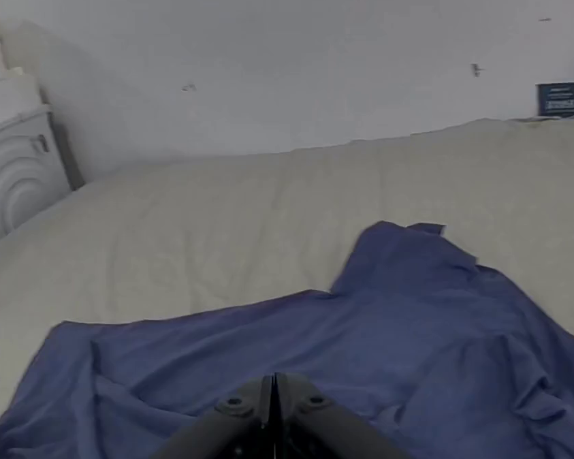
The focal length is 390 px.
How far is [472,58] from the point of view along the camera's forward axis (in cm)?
108.2

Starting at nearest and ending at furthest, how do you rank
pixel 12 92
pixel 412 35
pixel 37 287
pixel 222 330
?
pixel 222 330 → pixel 37 287 → pixel 412 35 → pixel 12 92

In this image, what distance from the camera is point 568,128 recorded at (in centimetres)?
89.1

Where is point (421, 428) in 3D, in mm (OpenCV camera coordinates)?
(116, 174, 298)

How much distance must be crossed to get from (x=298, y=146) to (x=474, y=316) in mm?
1016

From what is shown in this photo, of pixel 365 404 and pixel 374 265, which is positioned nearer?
pixel 365 404

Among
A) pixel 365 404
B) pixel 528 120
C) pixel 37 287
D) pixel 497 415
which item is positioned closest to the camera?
pixel 497 415

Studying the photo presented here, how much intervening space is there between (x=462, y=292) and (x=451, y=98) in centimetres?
93.1

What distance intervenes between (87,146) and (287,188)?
107.2 cm

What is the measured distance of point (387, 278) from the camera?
49.3 cm

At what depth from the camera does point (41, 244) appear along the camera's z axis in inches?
33.64

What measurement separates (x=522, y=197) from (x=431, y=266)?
310mm

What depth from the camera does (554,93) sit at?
3.491ft

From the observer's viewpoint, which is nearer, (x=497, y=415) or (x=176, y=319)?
(x=497, y=415)

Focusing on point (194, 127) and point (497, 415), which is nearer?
point (497, 415)

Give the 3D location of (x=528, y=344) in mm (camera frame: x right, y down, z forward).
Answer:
(256, 125, 352)

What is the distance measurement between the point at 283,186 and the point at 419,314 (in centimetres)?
55.3

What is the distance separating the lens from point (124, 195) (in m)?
1.080

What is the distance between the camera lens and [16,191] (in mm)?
1160

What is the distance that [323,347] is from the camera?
0.422 m

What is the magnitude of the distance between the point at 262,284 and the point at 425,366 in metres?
0.274

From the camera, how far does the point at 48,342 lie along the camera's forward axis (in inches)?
19.78

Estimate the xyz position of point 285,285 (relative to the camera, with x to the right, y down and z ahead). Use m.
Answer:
(-0.002, 0.080, 0.553)
